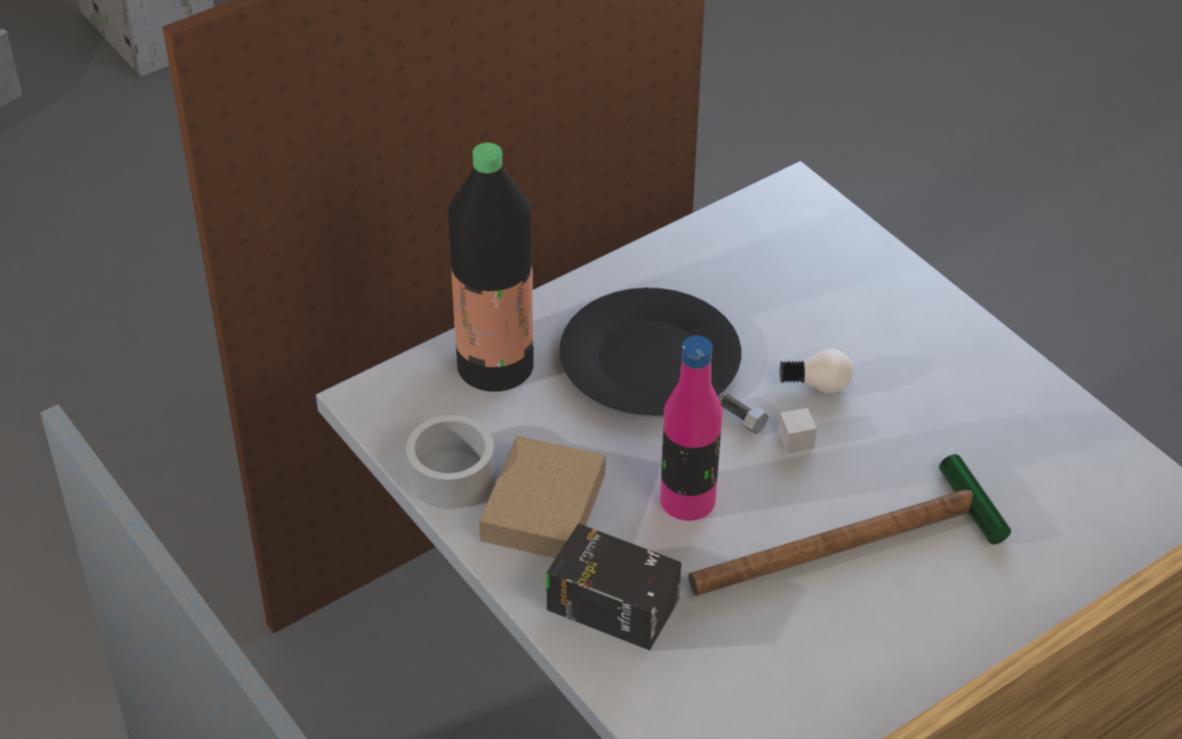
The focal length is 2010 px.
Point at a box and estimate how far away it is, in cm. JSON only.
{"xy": [613, 586], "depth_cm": 200.0}
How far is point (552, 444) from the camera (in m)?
2.173
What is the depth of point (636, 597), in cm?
199.0
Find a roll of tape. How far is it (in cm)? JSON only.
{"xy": [447, 440], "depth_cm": 219.7}
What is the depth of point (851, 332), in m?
2.347
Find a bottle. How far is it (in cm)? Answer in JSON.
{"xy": [491, 275], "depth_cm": 214.9}
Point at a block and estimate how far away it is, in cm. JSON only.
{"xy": [797, 430], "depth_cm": 219.1}
